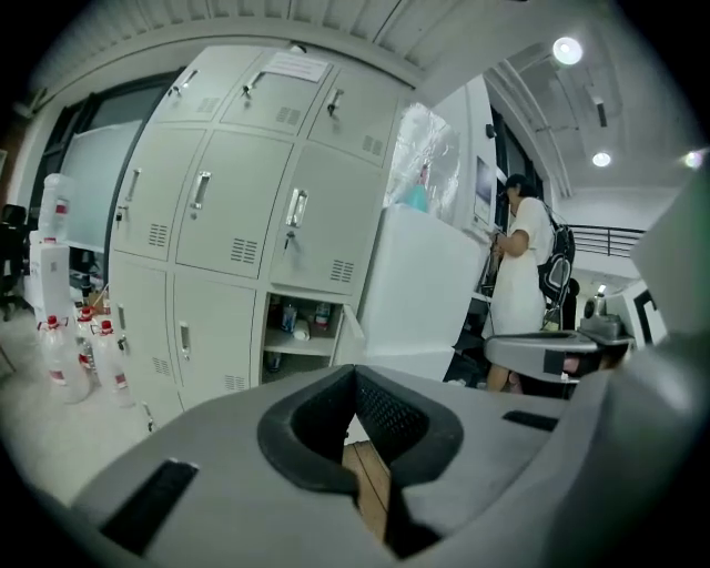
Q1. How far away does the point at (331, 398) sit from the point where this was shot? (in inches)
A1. 3.0 inches

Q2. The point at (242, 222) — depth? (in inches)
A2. 15.5 inches

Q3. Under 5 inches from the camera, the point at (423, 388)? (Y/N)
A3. Y

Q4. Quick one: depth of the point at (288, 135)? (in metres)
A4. 0.382 metres

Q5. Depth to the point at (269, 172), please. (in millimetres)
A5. 389 millimetres

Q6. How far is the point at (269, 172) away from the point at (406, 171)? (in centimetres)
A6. 52.7 centimetres

